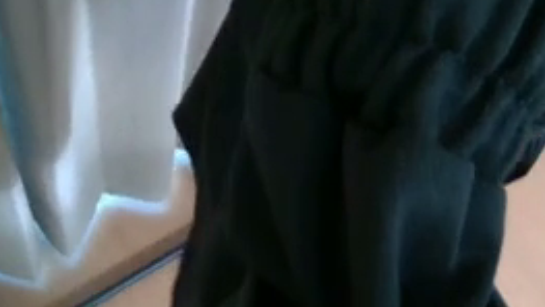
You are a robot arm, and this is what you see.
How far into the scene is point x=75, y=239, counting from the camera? 122.4 centimetres
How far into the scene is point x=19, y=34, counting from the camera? 64.0 centimetres
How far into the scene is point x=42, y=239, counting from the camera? 117.7 centimetres
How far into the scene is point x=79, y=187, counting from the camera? 108.1 centimetres
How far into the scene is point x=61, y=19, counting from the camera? 67.6 centimetres
